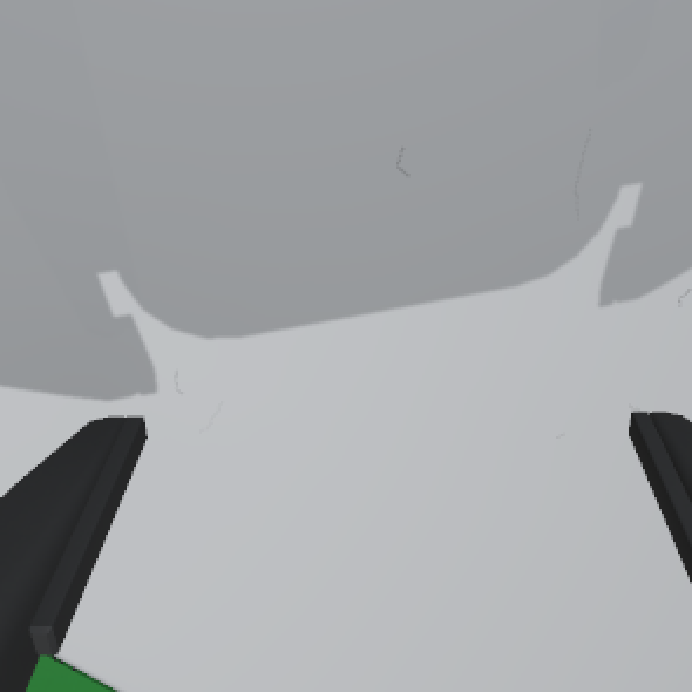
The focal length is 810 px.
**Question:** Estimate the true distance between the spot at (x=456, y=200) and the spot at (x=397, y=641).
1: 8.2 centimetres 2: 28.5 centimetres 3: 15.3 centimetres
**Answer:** 1

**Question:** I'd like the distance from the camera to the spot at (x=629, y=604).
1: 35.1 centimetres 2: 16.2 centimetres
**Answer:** 2

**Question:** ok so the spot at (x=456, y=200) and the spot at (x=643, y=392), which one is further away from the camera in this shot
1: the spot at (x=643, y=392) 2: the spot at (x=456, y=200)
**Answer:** 1

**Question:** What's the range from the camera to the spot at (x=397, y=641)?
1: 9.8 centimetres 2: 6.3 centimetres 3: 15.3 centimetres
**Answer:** 3

